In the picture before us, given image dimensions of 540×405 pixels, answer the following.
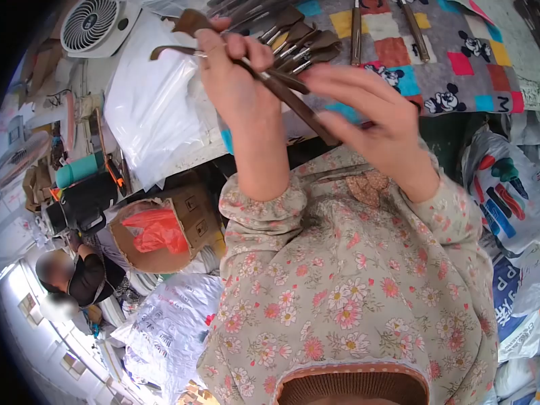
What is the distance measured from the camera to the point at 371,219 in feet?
0.817

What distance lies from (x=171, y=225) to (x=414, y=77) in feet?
2.444

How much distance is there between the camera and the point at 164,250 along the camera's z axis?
0.733 metres

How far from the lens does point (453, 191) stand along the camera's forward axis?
17.9 cm

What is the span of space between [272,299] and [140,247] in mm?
720

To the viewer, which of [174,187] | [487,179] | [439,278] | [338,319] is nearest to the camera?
[338,319]

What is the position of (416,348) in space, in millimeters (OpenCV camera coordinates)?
(98, 104, 89)

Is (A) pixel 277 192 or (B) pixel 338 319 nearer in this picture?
(B) pixel 338 319

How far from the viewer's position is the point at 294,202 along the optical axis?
269mm

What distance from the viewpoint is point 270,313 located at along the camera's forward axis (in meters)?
0.195

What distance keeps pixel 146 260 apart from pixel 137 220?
240 millimetres

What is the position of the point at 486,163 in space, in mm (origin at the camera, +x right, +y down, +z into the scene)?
(621, -128, 342)

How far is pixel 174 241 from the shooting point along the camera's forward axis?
0.647 metres

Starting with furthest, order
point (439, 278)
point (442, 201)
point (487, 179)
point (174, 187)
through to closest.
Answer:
point (174, 187)
point (487, 179)
point (442, 201)
point (439, 278)

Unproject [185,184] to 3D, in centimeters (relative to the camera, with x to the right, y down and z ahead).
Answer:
(-31.1, -6.6, 71.0)

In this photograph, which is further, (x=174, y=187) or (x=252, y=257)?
(x=174, y=187)

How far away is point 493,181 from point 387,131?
521mm

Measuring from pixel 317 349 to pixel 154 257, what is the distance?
33.99 inches

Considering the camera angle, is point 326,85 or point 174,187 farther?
point 174,187

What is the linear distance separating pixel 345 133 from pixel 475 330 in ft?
0.708

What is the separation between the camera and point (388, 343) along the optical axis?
0.310ft

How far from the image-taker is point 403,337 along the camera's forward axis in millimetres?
99

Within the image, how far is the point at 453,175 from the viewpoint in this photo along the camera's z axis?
55.5 cm
